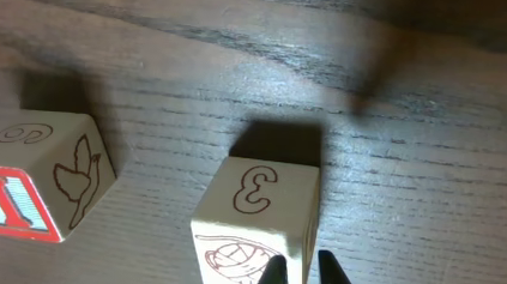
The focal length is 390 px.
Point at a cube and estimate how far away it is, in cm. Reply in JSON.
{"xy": [30, 174], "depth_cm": 10.7}
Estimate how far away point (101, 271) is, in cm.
18.2
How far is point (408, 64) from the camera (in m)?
0.10
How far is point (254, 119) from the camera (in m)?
0.12
